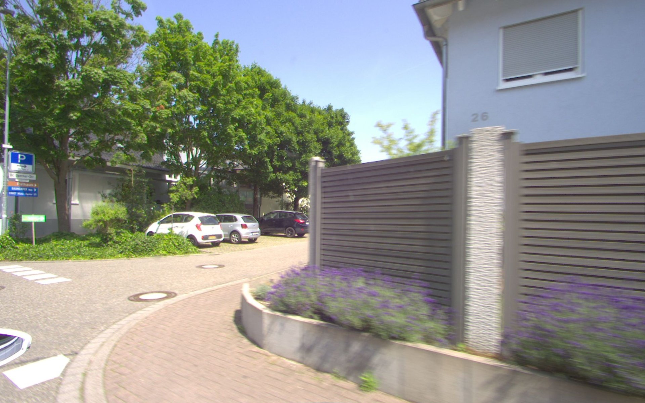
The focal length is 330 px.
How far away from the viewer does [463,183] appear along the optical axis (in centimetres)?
299

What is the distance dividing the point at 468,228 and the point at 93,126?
13.3m

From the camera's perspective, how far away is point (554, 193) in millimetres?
2625

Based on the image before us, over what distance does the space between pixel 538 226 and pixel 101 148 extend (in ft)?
56.9

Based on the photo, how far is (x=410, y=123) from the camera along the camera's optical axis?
4.35 metres

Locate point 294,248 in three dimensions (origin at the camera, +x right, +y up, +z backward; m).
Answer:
(-1.27, -1.75, -14.71)

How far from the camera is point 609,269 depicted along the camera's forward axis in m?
2.42

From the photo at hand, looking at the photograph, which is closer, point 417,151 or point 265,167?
point 417,151

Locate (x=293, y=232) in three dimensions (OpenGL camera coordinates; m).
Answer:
(-1.85, -1.51, -21.02)

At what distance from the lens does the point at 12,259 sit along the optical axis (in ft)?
31.8

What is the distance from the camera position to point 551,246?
264 cm

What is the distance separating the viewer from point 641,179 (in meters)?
2.37

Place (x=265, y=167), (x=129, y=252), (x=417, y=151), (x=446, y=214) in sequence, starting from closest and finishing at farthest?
(x=446, y=214) < (x=417, y=151) < (x=129, y=252) < (x=265, y=167)

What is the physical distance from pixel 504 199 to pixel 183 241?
37.9 feet

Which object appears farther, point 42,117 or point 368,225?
point 42,117

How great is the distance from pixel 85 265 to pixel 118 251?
1895 millimetres

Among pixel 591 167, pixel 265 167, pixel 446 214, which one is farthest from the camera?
pixel 265 167

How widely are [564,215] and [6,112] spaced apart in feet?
50.2

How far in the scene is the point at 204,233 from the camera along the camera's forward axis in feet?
45.8

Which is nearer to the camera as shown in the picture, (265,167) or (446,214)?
(446,214)

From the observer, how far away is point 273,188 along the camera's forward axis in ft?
78.5

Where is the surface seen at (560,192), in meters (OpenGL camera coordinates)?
(1.88, 0.12, -2.61)

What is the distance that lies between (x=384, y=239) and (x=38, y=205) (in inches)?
802
